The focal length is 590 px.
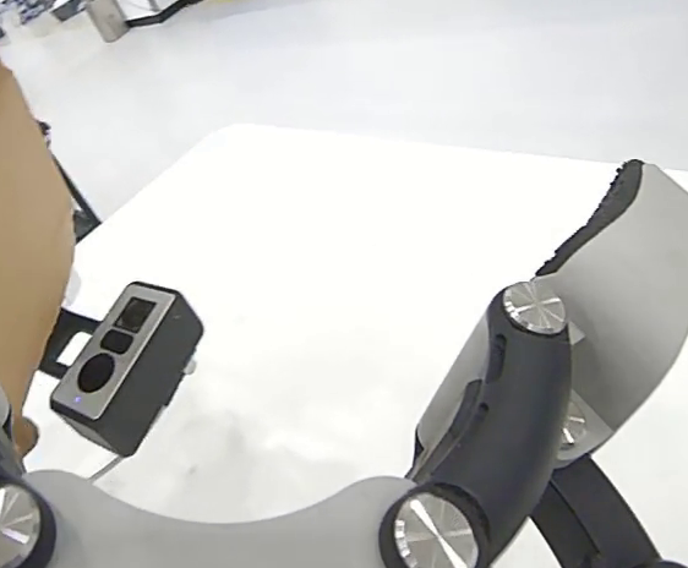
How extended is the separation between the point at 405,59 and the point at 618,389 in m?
2.339

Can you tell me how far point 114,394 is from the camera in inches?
9.42

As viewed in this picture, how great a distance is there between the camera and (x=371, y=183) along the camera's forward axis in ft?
1.892

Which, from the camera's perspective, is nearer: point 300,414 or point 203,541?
point 203,541

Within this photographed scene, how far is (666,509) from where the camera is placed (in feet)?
1.011

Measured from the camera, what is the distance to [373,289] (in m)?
0.475

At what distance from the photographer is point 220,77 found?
2882mm

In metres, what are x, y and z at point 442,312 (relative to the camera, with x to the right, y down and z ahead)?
(0.061, 0.021, 0.434)

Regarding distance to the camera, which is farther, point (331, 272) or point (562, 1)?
point (562, 1)

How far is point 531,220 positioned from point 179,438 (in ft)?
0.991

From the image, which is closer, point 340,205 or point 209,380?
point 209,380

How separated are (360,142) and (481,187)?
0.581 feet

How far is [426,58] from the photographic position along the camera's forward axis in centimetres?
218.2

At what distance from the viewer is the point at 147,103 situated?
2.995 m

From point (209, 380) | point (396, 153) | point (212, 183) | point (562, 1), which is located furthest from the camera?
point (562, 1)

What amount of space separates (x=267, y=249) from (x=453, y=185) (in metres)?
0.181

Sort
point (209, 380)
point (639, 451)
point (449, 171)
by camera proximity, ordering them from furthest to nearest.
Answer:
point (449, 171)
point (209, 380)
point (639, 451)

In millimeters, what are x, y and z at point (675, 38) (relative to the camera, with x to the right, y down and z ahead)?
(944, -679, 1685)

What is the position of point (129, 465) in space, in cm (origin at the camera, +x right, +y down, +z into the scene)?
(-16.0, 13.2, 44.1)

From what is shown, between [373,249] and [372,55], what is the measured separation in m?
2.084

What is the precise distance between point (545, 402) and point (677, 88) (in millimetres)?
1749

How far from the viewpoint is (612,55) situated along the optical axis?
1.746 m

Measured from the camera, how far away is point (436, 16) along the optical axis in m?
2.441
